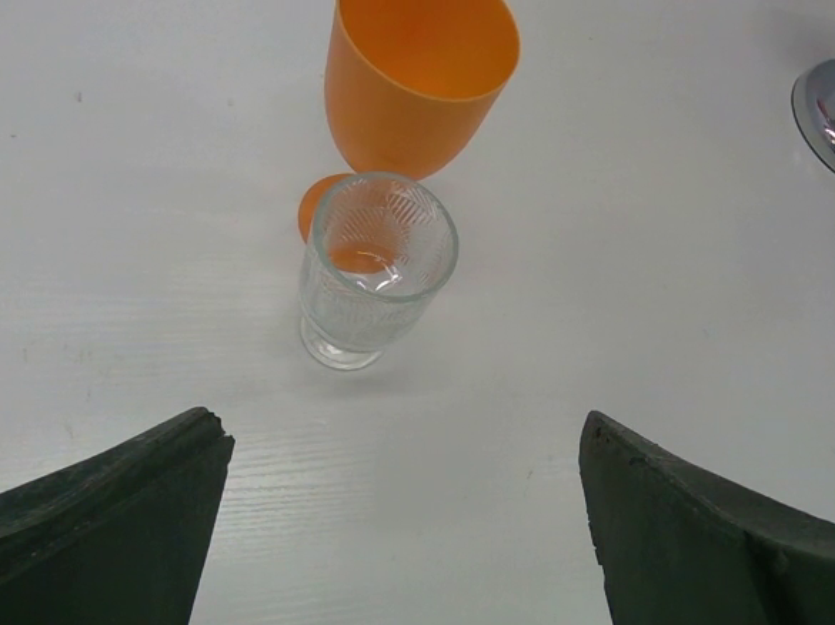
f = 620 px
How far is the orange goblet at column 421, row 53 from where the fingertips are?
0.226 metres.

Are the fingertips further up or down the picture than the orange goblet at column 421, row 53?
Down.

